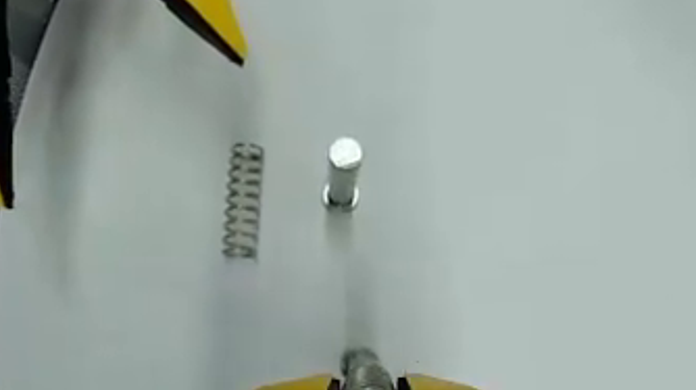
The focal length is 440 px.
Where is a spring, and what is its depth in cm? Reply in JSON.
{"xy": [244, 157], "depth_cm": 21.0}
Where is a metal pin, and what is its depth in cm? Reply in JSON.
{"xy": [346, 153], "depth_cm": 15.2}
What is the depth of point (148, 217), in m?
0.20
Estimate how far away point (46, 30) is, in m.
0.23
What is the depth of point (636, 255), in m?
0.21
